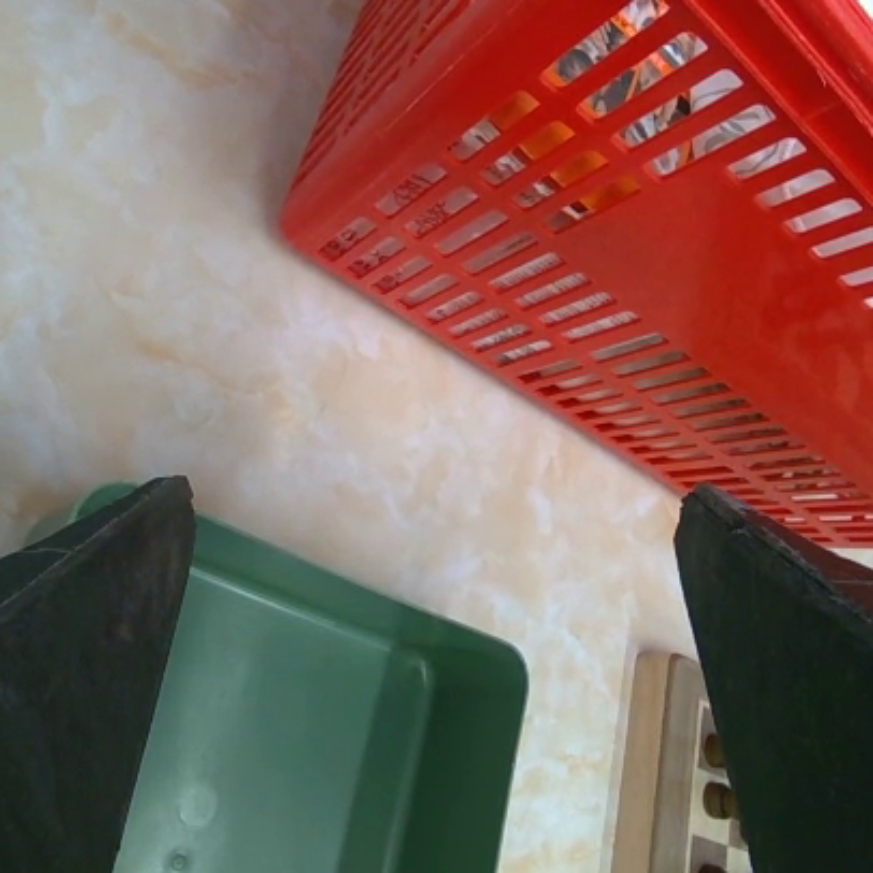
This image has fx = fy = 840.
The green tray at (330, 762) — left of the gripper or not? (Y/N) Y
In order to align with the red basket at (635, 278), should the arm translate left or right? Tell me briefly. Should be right.
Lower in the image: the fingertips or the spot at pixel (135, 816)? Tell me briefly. In the image, the spot at pixel (135, 816) appears lower than the fingertips.
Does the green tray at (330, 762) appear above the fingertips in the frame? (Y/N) N.
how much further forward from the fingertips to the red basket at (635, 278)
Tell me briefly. The red basket at (635, 278): 15.4 cm.
